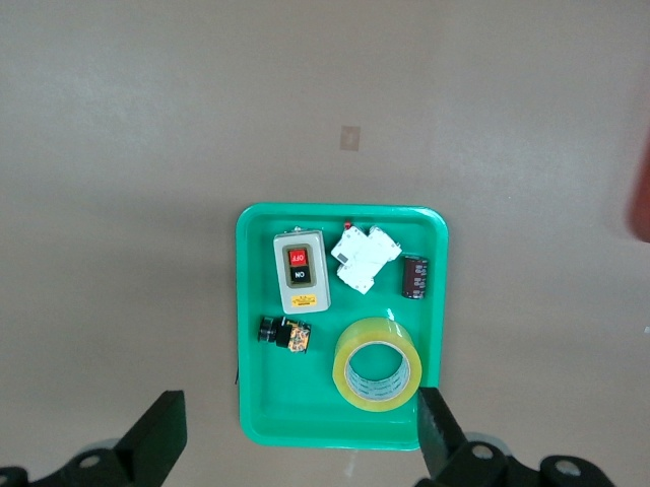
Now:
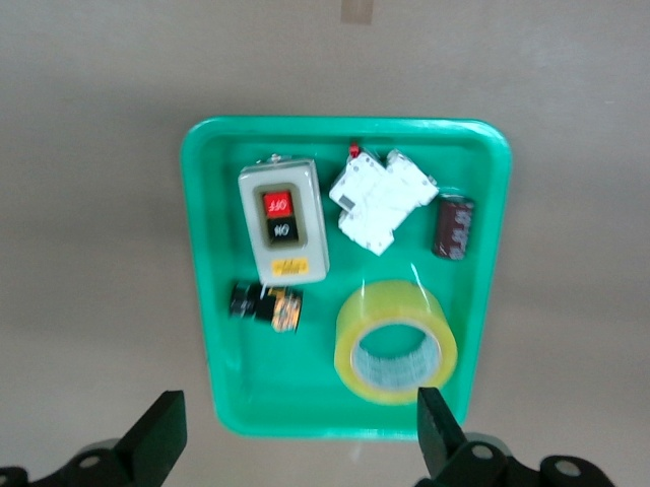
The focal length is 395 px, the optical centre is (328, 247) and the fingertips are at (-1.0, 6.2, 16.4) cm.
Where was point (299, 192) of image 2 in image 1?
[311, 249]
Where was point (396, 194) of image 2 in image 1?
[374, 252]
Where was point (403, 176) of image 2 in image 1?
[379, 241]
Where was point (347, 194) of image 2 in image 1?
[343, 252]
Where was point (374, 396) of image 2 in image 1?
[362, 403]
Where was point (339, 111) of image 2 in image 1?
[338, 201]
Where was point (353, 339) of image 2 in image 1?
[346, 355]
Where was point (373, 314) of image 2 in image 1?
[360, 337]
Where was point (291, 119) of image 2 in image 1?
[308, 205]
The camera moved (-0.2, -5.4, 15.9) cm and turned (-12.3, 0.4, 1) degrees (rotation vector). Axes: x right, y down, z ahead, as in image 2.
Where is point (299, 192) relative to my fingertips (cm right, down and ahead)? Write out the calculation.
Match in image 1: (311, 249)
Lens distortion: small, but there's too little parallax to triangulate reliably
Depth by eye: about 29.7 cm
Right of the camera = (x - centre x) * depth / focal length = (299 - 328) * 29.7 / 395 = -2.2 cm
Down from the camera = (y - centre y) * depth / focal length = (192 - 247) * 29.7 / 395 = -4.1 cm
Offset = (right, down, depth) - fingertips = (-2.2, -4.1, 29.7) - (-1.0, 6.2, 16.4) = (-1.2, -10.3, 13.3) cm
Would the fingertips close on that exact spot? no
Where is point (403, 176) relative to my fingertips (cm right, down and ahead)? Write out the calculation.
Match in image 1: (379, 241)
Lens distortion: small, but there's too little parallax to triangulate reliably
Depth by eye: about 30.4 cm
Right of the camera = (x - centre x) * depth / focal length = (403 - 328) * 30.4 / 395 = 5.8 cm
Down from the camera = (y - centre y) * depth / focal length = (176 - 247) * 30.4 / 395 = -5.5 cm
Offset = (right, down, depth) - fingertips = (5.8, -5.5, 30.4) - (-1.0, 6.2, 16.4) = (6.8, -11.7, 14.0) cm
Would the fingertips close on that exact spot? no
